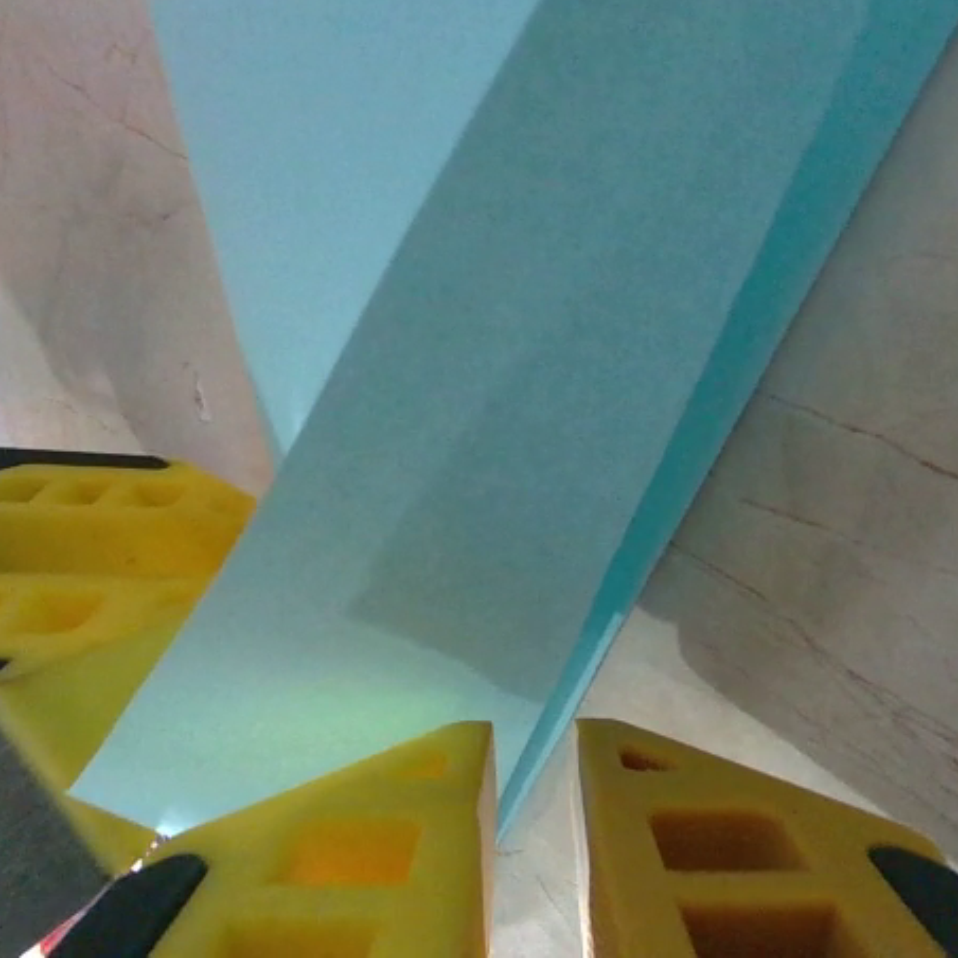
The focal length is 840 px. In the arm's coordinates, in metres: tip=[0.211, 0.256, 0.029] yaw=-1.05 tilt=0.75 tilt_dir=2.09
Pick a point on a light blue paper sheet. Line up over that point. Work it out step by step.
Light blue paper sheet: pixel (586, 299)
Where the gripper would land: (635, 677)
Error right in the image: about 0.002 m
Error up in the image: about 0.051 m
Image right, in the arm's axes = (cos(yaw), sin(yaw)) = (cos(-1.05), sin(-1.05)) = (0.498, -0.867)
Image up, in the arm's axes = (-sin(yaw), cos(yaw)) = (0.867, 0.498)
Move = error right * image right + error up * image up = 0.002 * (0.498, -0.867) + 0.051 * (0.867, 0.498) = (0.045, 0.024) m
Goal = tip + move = (0.211, 0.256) + (0.045, 0.024) = (0.256, 0.280) m
Distance to move = sqrt(0.045^2 + 0.024^2) = 0.051 m
Lined up to begin with (within 0.02 m)? 0.051 >= 0.02, so no
